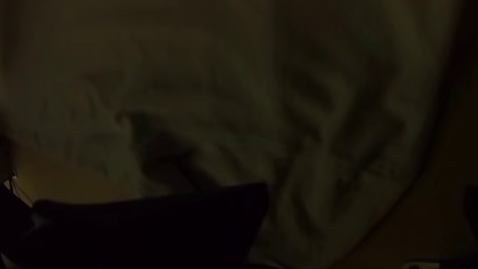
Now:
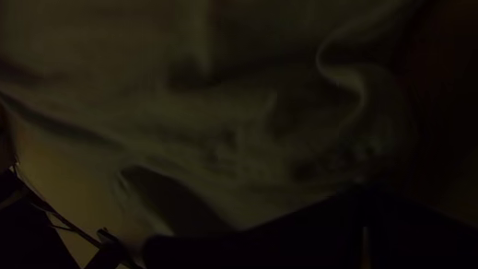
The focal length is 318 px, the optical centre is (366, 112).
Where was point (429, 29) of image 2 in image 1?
[449, 27]
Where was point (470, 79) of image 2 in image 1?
out of view
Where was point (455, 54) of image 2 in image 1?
[468, 47]
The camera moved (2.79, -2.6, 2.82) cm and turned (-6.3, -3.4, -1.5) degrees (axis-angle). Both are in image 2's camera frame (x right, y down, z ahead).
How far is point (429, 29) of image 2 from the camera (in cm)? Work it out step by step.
Same point in image 1: (449, 27)
Lens distortion: small
Without the rotation = (449, 27) rotated by (6.3, 3.4, 1.5) degrees = (476, -11)
Parallax in x = 476 - 429 = 47 px
Pixels from centre = 476 - 366 = 110 px
Depth = (focal length * move right - pixels from centre * move ahead) / parallax = (318 * 2.79 - 110 * 2.82) / 47 = (887.22 - 310.2) / 47 = 577.02 / 47 = 12.3 cm
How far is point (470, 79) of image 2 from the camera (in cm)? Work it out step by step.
Same point in image 1: out of view, so can't triangulate
Depth: about 12.0 cm
